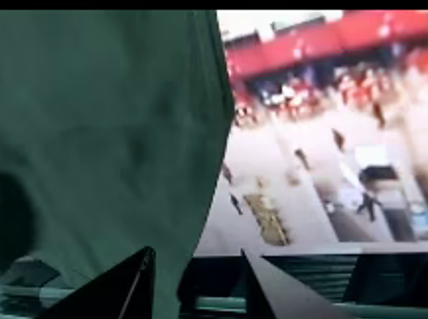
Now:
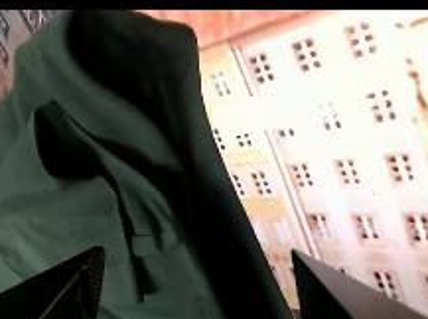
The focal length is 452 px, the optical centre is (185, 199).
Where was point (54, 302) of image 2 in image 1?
on the gripper
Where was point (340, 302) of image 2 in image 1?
on the gripper
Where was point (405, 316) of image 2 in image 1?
on the gripper
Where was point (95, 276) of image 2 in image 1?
on the gripper
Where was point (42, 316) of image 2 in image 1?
on the gripper
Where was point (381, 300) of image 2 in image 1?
on the gripper
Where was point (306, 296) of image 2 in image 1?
on the gripper
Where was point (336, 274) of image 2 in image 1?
on the gripper
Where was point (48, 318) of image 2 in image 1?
on the gripper
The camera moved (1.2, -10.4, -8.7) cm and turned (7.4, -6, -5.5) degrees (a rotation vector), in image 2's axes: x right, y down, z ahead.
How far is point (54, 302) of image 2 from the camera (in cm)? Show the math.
In image 1: it moves with the camera, so can't triangulate
Depth ≈ 14.5 cm
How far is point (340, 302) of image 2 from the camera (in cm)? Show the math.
In image 1: it moves with the camera, so can't triangulate
Depth ≈ 14.7 cm
